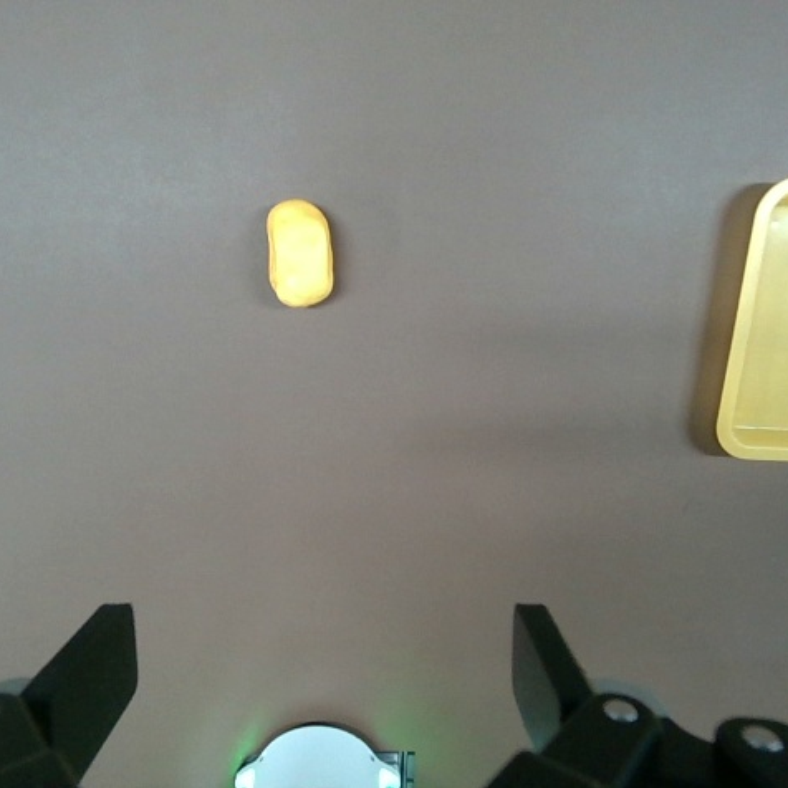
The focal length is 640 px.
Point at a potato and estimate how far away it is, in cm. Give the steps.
Location: (298, 252)
Edges: (298, 199), (302, 306)
Size in pixels = sqrt((302 - 298)^2 + (306 - 199)^2) = 107 px
Real size: about 9.1 cm
Depth = focal length * real size / size in pixels = 640 * 9.1 / 107 = 54.4 cm
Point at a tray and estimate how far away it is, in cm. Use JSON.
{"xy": [740, 331], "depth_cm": 59.8}
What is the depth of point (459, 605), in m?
0.684
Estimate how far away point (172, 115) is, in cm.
56.5
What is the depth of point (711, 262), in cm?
59.8
